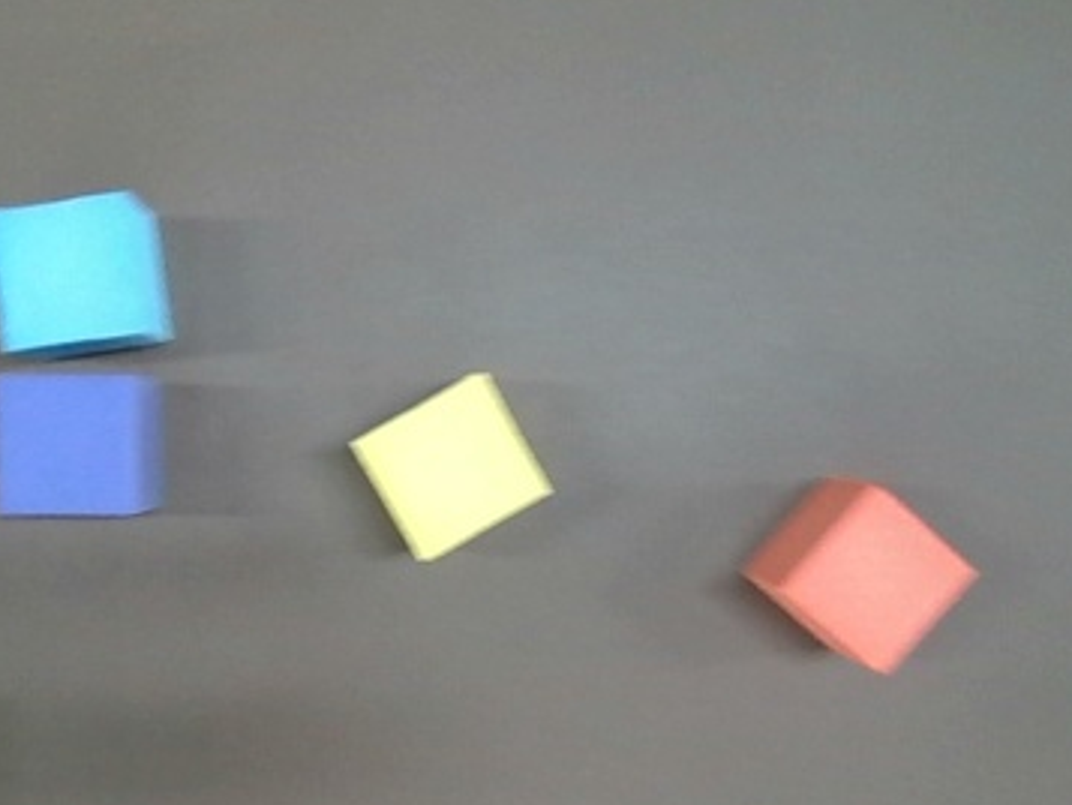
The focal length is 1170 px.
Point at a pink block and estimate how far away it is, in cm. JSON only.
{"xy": [857, 569], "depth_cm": 50.4}
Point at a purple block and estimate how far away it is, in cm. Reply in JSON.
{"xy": [76, 437], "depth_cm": 49.8}
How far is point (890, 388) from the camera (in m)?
0.56
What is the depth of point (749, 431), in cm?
55.7
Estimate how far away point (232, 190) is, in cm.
54.3
